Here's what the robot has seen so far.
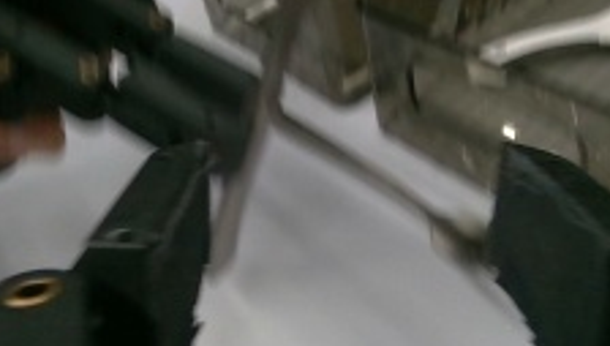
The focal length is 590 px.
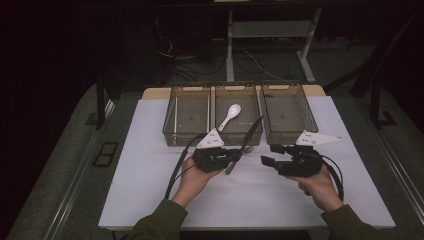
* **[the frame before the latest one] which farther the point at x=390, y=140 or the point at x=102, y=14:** point at x=390, y=140
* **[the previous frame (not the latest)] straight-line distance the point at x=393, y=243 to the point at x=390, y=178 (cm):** 3.9
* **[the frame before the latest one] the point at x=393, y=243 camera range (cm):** 26.0
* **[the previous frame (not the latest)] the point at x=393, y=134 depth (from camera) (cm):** 30.3
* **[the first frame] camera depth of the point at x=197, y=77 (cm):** 17.8
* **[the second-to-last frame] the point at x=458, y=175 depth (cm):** 27.5
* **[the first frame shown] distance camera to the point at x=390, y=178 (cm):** 28.7
